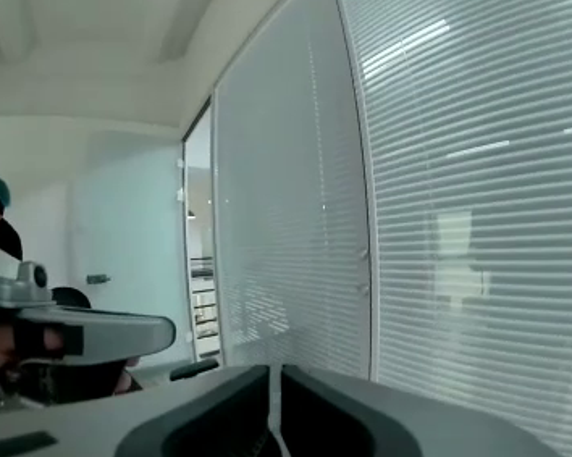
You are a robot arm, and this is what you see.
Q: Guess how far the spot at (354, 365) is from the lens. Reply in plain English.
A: The depth of the spot at (354, 365) is 65.5 cm.
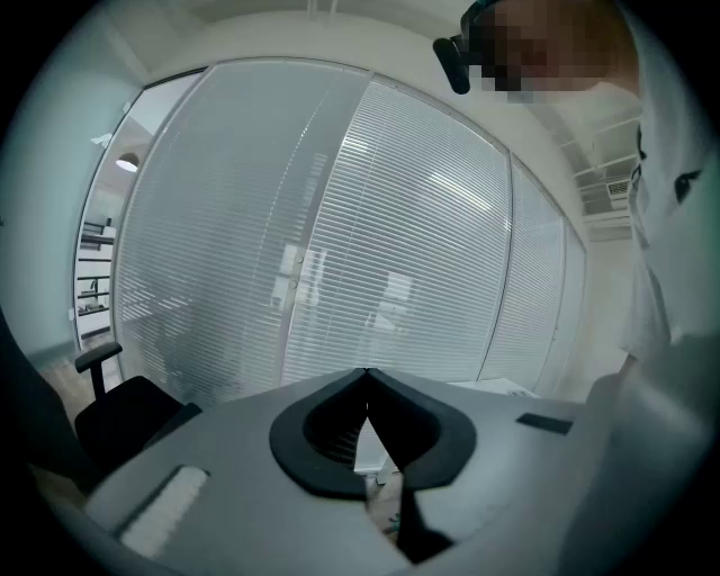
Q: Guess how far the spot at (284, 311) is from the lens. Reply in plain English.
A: The depth of the spot at (284, 311) is 62.8 cm.
